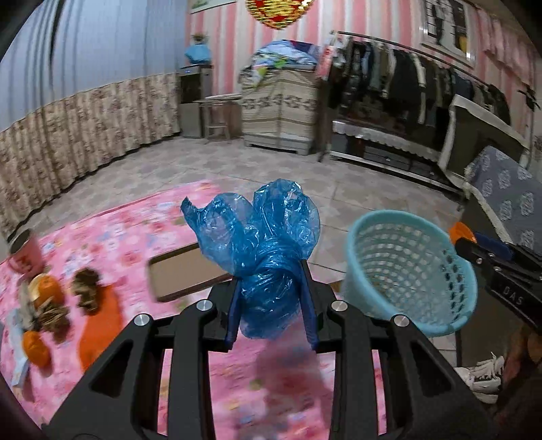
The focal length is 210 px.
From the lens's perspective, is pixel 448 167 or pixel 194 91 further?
pixel 194 91

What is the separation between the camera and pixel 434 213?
1.297 meters

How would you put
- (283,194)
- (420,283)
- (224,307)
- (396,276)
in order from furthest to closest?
1. (396,276)
2. (420,283)
3. (283,194)
4. (224,307)

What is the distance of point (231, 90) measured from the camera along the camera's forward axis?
236.2cm

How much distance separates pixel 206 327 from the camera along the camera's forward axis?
0.214 ft

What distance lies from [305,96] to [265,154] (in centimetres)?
70.2

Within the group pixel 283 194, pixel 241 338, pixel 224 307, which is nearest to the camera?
pixel 224 307

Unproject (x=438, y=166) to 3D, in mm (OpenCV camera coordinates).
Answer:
(1572, -462, 1457)

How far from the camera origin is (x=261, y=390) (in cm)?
13.9

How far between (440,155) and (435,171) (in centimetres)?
20.0

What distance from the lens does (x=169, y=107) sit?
2.362 metres

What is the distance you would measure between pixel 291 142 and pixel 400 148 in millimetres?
1097

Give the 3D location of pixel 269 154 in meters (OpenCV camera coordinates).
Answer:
(-0.020, -0.608, 2.038)

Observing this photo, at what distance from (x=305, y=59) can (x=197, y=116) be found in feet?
5.061

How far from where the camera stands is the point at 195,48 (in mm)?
1950

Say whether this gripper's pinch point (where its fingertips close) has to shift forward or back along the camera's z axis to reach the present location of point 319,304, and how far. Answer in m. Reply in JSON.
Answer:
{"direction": "back", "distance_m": 0.054}

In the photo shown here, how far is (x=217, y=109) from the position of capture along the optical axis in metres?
2.370

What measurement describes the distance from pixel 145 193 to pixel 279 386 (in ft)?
5.131

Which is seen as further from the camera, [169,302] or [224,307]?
[169,302]

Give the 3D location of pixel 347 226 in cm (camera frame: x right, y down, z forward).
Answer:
(42.6, 6.3, 112.3)

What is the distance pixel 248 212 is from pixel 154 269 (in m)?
0.206

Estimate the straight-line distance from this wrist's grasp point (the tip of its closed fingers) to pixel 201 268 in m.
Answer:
0.161

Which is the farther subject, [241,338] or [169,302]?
[169,302]

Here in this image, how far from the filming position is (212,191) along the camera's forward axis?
42.9 cm

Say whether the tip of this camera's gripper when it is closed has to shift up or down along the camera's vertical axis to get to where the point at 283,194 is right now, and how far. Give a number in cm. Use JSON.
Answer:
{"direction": "up", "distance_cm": 4.9}

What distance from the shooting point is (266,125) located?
1988mm

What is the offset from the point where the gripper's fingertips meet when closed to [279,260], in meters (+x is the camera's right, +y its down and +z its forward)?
(0.005, -0.013, -0.029)
